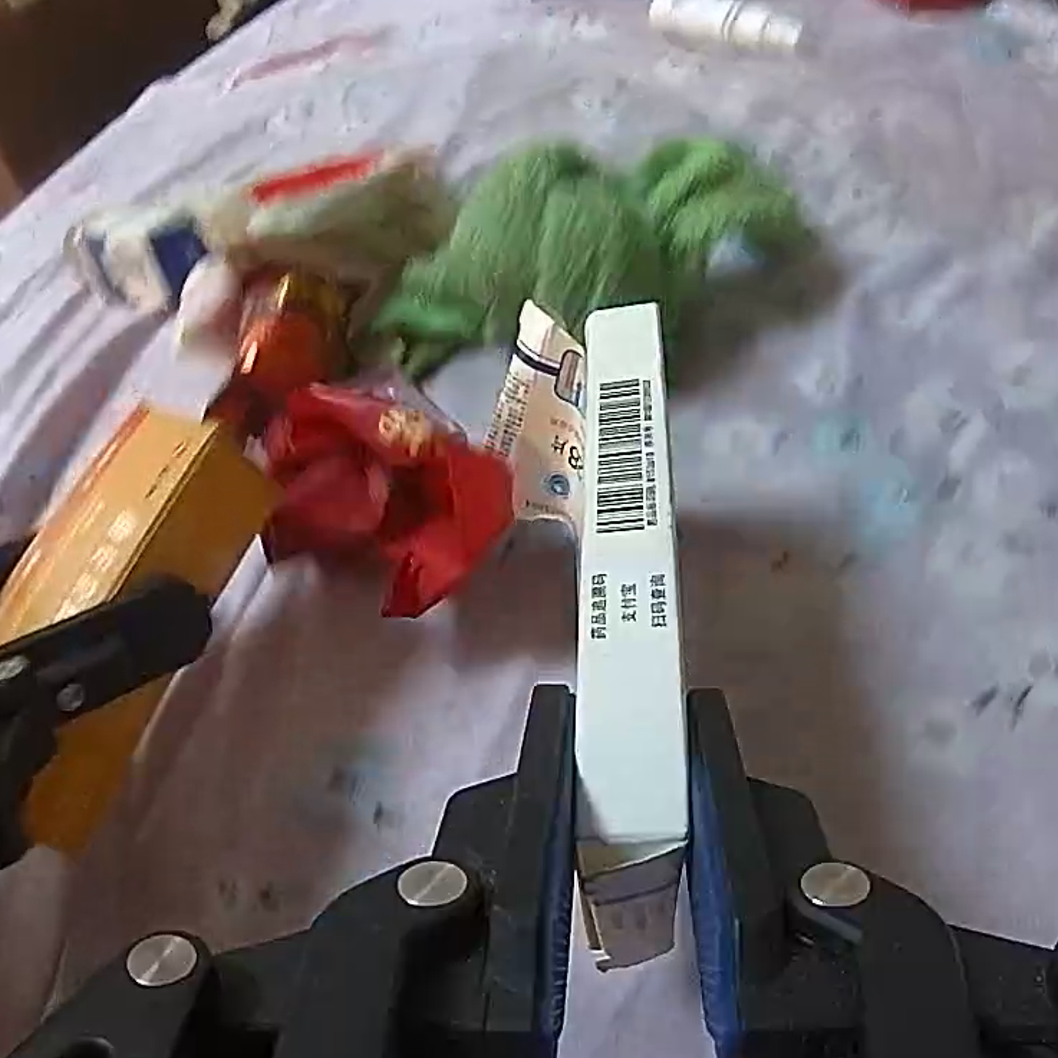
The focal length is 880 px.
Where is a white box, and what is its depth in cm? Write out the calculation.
Position in the image: (628, 648)
Opposite edges: (578, 637), (679, 635)
Size in pixels = √((679 - 578)² + (637 - 635)²) = 101 px
True size ≈ 1.3 cm
Depth = focal length × true size / size in pixels = 880 × 1.3 / 101 = 11.3 cm
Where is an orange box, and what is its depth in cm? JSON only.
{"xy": [165, 498], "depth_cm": 16.7}
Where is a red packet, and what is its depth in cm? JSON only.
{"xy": [363, 467], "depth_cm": 18.7}
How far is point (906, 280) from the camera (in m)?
0.262
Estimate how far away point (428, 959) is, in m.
0.069
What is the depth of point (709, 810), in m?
0.089
